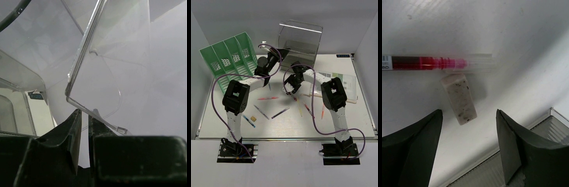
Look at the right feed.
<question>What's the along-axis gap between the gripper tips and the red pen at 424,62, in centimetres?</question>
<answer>0.5 centimetres</answer>
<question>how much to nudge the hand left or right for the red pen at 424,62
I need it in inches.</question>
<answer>left by 1.2 inches</answer>
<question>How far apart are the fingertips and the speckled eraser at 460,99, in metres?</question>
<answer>0.019 metres</answer>
